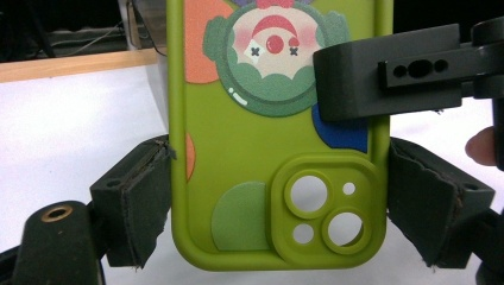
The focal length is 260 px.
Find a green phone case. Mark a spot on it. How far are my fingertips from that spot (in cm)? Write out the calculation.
Where the fingertips would meet: pixel (274, 159), depth ~ 11.4 cm
Green phone case: pixel (278, 175), depth ~ 8.1 cm
Ahead = object depth - fingertip depth = 8.1 - 11.4 = -3.3 cm
Right of the fingertips ~ -0.1 cm
Down from the fingertips ~ 0.3 cm
Straight-line distance = sqrt(ahead**2 + right**2 + down**2) = sqrt((-3.3)**2 + (-0.1)**2 + 0.3**2) = 3.3 cm
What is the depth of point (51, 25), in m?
1.510
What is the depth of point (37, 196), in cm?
20.4
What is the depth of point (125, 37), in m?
1.689
